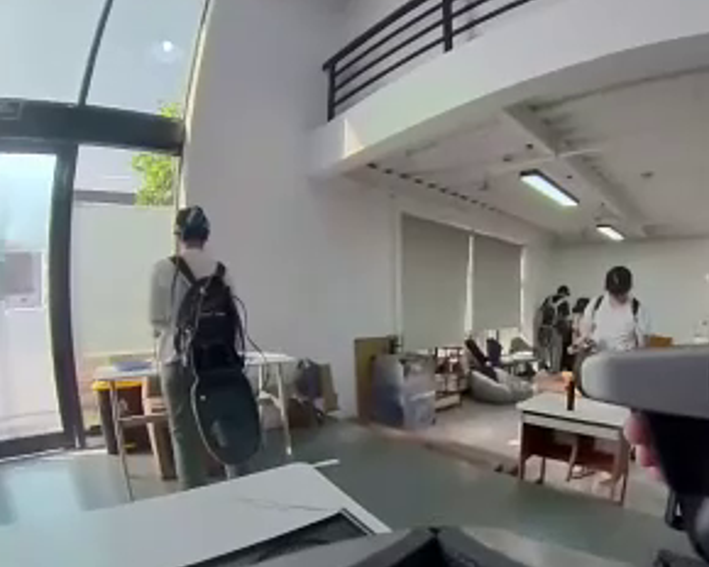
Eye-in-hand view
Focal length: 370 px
> Please tell me the depth of point (x=145, y=458) as seen from the camera.
A. 1.51 m
B. 6.63 m
C. 4.05 m
D. 2.48 m
D
> Please tell me the depth of point (x=147, y=189) as seen from the camera.
A. 6.18 m
B. 3.11 m
B
> Please tell me the depth of point (x=531, y=419) as seen from the camera.
A. 1.76 m
B. 2.62 m
A
> Please tell me the depth of point (x=480, y=103) as seen from the camera.
A. 2.27 m
B. 3.52 m
A
> Please tell me the depth of point (x=602, y=98) as seen from the camera.
A. 4.30 m
B. 2.20 m
C. 1.12 m
D. 0.57 m
B
